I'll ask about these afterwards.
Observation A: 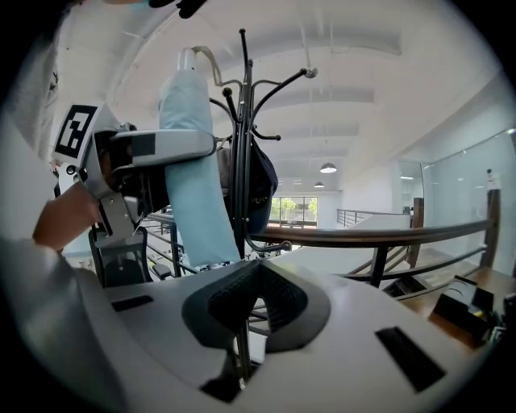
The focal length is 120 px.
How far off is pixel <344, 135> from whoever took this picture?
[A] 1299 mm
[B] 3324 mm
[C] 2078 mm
B
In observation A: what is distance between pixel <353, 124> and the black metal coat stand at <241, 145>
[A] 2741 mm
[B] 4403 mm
B
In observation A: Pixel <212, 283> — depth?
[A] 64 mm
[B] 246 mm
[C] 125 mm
A
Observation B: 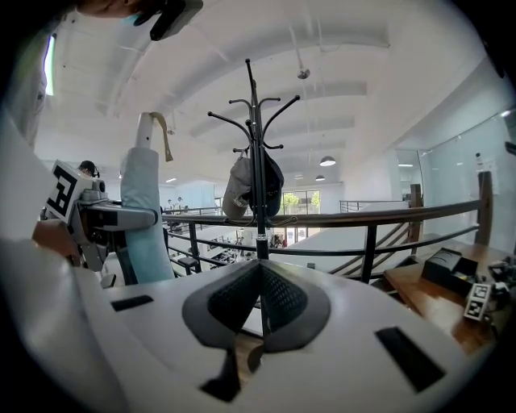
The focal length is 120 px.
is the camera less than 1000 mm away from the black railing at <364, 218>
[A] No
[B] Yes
B
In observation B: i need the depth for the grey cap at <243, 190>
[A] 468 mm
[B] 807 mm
A
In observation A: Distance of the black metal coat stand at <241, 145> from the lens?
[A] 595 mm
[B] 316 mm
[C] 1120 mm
B
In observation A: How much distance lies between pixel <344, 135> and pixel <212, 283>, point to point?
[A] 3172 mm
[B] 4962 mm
B
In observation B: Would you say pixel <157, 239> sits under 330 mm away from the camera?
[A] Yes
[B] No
A
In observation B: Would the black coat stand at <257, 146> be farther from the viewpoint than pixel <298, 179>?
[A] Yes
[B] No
B
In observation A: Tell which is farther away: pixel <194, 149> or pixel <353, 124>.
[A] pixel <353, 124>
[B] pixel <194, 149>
A
